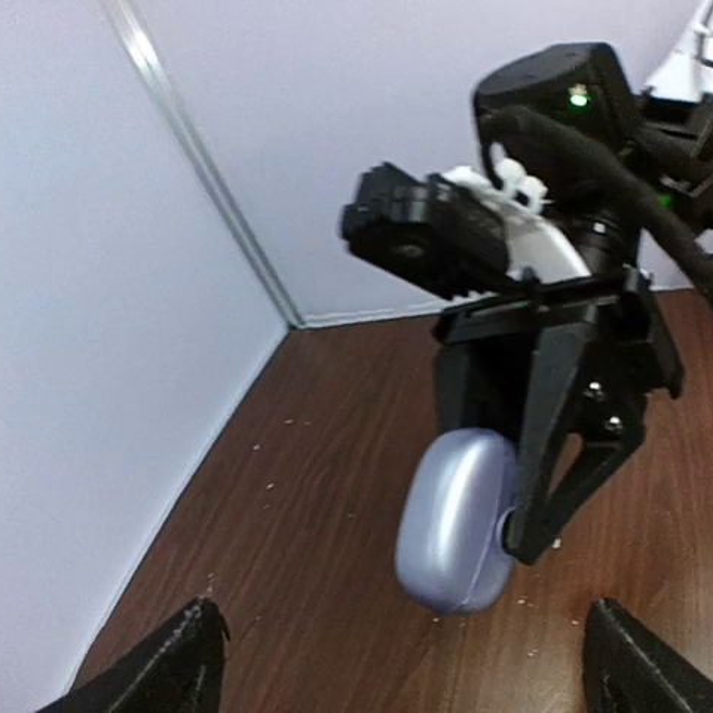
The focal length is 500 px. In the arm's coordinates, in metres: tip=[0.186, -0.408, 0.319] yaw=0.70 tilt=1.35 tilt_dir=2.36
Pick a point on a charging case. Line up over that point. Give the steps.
Charging case: pixel (456, 522)
Spot straight below the gripper: below the image
Error right in the image ≈ 0.004 m
Error up in the image ≈ 0.049 m
Image right, in the arm's axes = (cos(yaw), sin(yaw)) = (cos(0.70), sin(0.70)) = (0.765, 0.644)
Image up, in the arm's axes = (-sin(yaw), cos(yaw)) = (-0.644, 0.765)
Move = error right * image right + error up * image up = 0.004 * (0.765, 0.644) + 0.049 * (-0.644, 0.765) = (-0.028, 0.040) m
New position = tip + move = (0.186, -0.408) + (-0.028, 0.040) = (0.158, -0.368) m
Length of the move = sqrt((-0.028)^2 + 0.040^2) = 0.049 m
Already lined up (within 0.02 m)? 0.049 >= 0.02, so no
